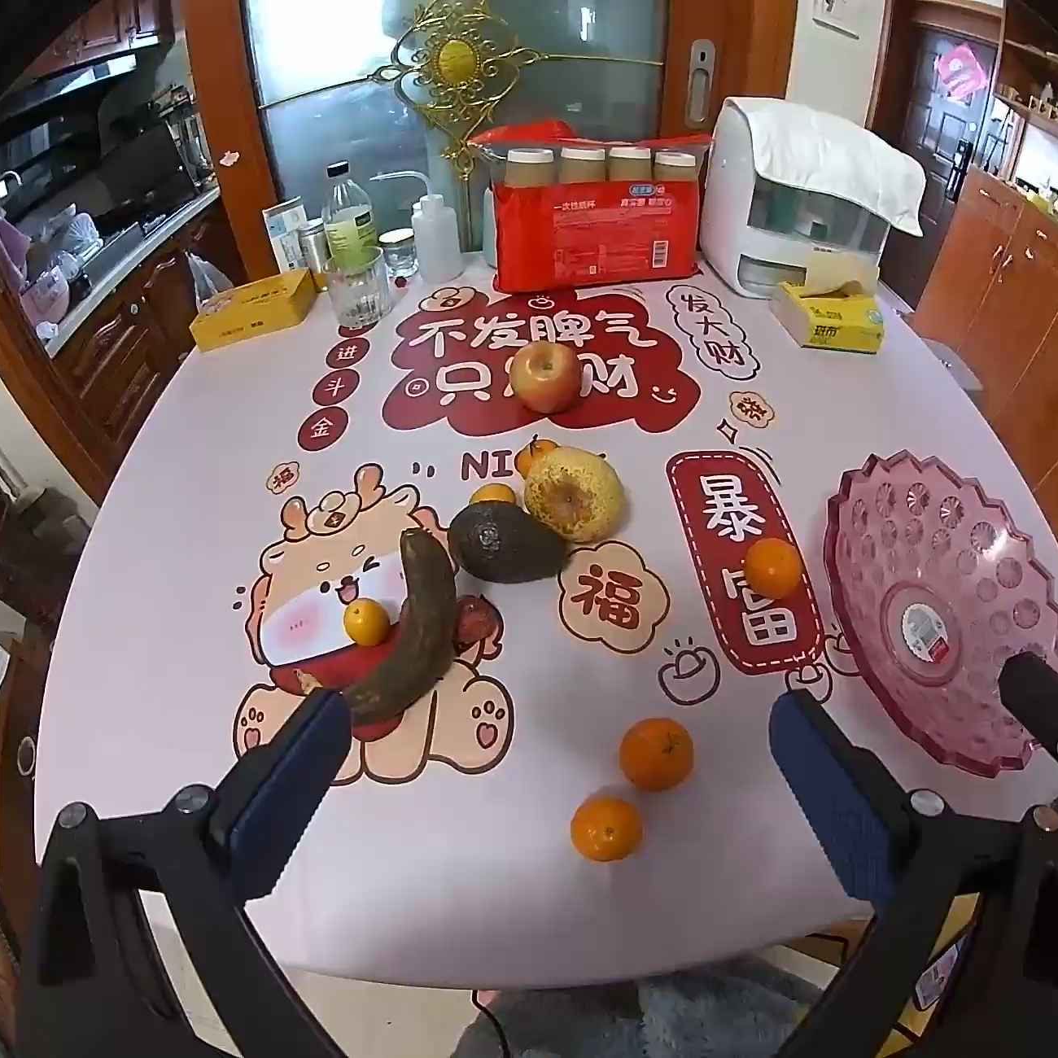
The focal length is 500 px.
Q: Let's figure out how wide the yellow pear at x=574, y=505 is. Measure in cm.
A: roughly 7.3 cm
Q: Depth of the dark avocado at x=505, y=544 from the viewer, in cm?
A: roughly 33.0 cm
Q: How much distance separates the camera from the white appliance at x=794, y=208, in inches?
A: roughly 18.9 in
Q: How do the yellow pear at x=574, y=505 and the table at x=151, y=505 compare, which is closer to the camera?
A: the yellow pear
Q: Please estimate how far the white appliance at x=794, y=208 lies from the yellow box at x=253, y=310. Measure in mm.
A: roughly 736 mm
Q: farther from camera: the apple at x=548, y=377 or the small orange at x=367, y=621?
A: the apple
